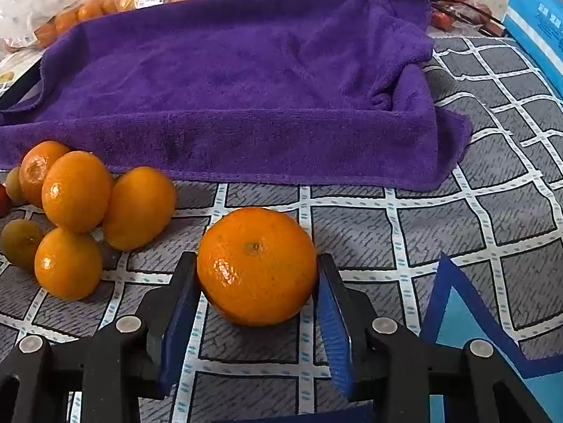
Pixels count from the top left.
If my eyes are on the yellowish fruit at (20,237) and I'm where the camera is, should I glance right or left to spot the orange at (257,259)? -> right
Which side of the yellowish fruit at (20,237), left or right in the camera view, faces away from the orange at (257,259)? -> left
